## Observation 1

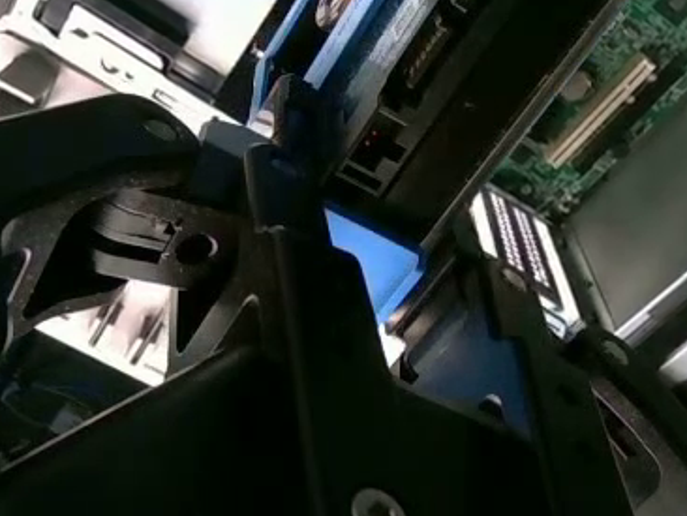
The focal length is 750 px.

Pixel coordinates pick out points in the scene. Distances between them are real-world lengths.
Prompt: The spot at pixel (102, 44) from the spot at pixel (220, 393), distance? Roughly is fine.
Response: 26 cm

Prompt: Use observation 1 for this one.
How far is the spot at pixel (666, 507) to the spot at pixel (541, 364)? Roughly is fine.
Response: 3 cm

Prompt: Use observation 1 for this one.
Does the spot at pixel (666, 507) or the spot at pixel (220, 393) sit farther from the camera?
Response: the spot at pixel (666, 507)

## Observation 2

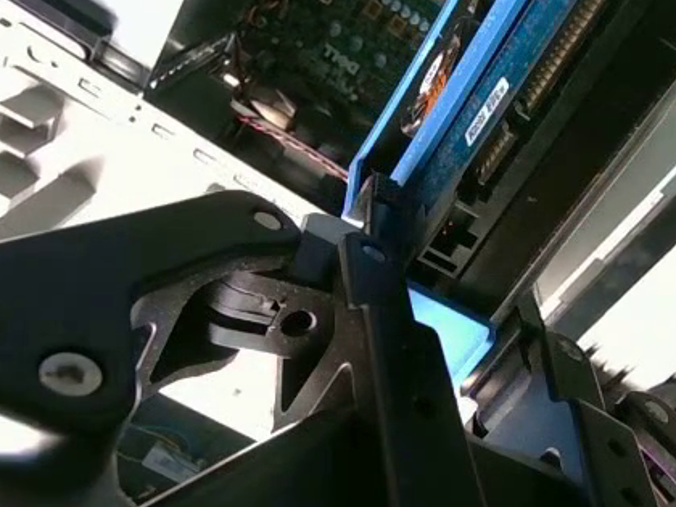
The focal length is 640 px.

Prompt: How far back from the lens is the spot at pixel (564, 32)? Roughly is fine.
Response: 11 cm

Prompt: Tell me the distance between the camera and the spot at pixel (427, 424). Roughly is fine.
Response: 8 cm

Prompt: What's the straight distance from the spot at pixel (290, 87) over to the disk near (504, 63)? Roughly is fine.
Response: 26 cm

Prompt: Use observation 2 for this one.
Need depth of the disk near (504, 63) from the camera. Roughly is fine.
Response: 13 cm

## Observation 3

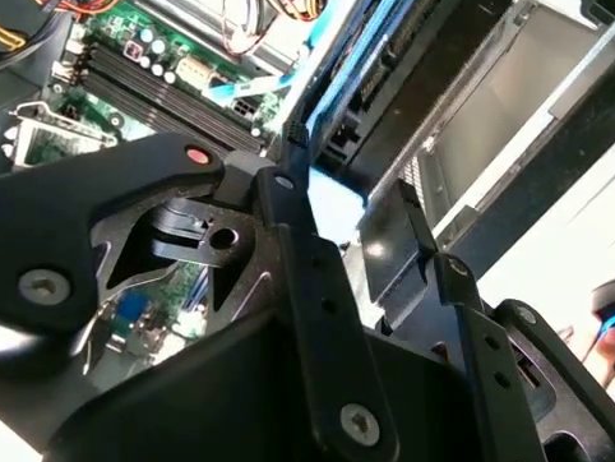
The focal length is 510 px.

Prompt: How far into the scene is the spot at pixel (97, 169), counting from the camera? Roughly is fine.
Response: 9 cm

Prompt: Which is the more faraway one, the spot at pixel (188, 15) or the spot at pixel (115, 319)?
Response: the spot at pixel (115, 319)

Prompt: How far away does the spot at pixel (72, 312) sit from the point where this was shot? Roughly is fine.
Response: 7 cm

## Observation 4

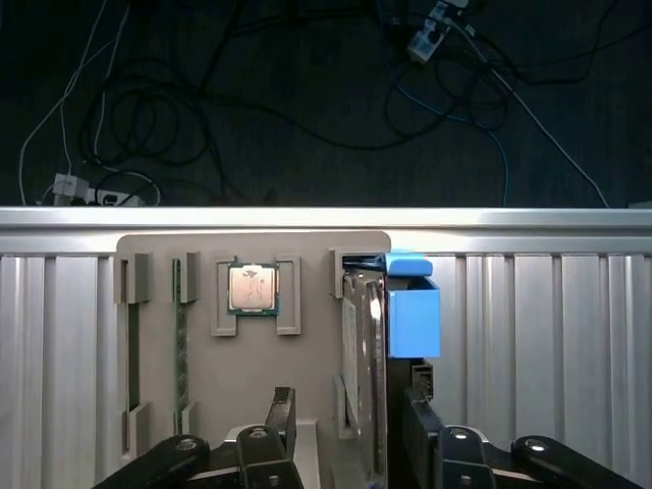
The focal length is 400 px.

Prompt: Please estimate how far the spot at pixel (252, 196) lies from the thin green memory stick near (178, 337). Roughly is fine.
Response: 90 cm

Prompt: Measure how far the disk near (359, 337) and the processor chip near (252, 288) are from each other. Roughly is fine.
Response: 12 cm

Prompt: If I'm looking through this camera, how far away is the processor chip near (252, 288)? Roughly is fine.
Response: 29 cm

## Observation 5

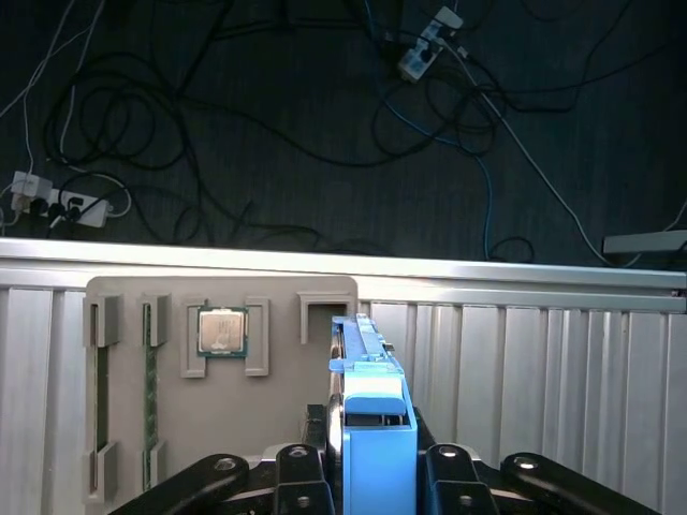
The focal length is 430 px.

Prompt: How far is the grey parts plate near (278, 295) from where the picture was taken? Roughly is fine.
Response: 34 cm

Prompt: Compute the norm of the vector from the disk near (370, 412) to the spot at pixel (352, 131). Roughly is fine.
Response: 116 cm

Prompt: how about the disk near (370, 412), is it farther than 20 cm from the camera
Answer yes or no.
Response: no

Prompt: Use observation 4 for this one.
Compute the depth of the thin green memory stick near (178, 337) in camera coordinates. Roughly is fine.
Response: 28 cm

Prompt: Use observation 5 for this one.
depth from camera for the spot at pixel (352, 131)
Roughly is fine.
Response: 121 cm

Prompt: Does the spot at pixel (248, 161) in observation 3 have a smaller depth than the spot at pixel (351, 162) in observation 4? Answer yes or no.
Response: yes

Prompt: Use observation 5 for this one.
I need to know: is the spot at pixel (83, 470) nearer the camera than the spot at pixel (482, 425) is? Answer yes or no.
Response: yes

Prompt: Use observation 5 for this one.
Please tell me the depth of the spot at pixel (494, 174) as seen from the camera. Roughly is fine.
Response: 126 cm

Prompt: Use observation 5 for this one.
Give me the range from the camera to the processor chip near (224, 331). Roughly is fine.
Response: 32 cm

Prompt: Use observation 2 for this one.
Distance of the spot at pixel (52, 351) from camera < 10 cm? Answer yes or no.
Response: yes

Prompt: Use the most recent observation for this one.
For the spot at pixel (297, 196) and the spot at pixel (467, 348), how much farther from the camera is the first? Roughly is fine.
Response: 82 cm

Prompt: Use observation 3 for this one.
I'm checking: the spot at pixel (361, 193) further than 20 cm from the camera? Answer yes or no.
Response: no

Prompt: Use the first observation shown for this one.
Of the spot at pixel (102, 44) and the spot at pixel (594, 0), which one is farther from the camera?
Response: the spot at pixel (102, 44)

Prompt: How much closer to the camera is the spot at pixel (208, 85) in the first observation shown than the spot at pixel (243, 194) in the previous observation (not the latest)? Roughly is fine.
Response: 83 cm

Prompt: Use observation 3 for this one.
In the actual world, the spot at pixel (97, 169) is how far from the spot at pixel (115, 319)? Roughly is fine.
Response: 38 cm

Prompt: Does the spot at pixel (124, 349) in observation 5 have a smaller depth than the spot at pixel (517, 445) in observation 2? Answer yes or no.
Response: no

